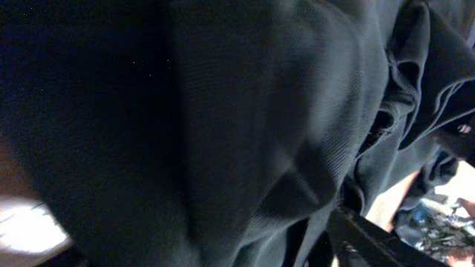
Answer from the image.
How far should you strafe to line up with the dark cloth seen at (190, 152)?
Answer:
1.4 cm to the left
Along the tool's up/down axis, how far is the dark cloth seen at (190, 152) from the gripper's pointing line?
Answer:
3.4 cm up
